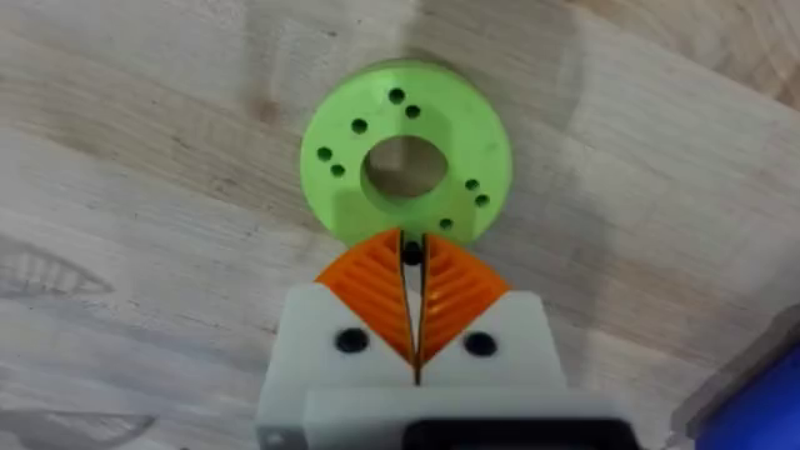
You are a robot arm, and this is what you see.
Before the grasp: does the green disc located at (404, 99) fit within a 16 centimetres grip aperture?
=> Yes
